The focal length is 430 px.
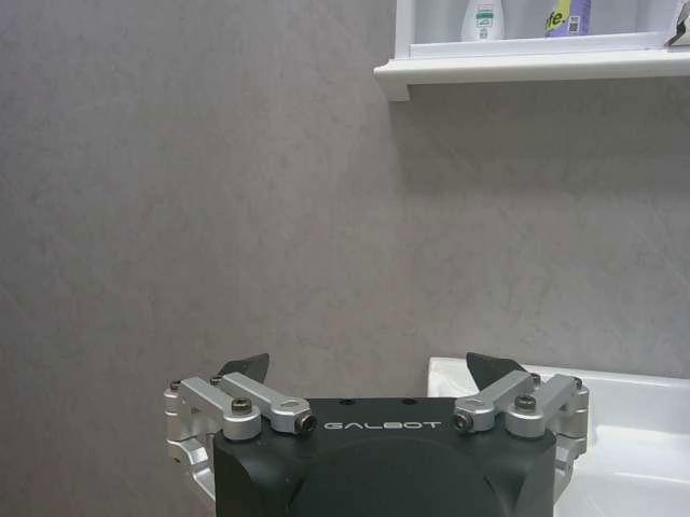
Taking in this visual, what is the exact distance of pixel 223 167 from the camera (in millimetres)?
638

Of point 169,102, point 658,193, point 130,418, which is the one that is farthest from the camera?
point 130,418

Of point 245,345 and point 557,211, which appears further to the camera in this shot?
point 245,345

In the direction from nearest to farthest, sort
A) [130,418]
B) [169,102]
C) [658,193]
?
[658,193], [169,102], [130,418]

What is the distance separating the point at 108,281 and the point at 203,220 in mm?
214

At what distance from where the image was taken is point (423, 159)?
576 millimetres

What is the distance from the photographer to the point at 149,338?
0.727m

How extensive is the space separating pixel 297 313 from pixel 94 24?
1.760 ft

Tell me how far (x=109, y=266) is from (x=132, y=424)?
297mm

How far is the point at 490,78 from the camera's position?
1.466 feet

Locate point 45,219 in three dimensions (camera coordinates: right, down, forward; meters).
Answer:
(-0.516, -0.076, 0.716)

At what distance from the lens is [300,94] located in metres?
0.594

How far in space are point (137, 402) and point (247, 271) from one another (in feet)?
1.105

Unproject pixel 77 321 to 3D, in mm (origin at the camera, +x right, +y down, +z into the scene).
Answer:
(-480, 103, 745)

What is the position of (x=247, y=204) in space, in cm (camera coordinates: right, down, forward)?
(-15.2, -9.1, 64.4)

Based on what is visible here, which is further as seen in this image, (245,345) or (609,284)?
(245,345)

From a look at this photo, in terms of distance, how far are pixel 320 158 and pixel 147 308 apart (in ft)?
1.287

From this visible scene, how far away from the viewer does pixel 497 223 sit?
0.570m

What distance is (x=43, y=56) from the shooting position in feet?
2.168

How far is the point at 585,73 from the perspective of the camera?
0.426 meters

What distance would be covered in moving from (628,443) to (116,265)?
80.0 cm

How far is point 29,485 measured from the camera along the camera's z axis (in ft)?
2.763
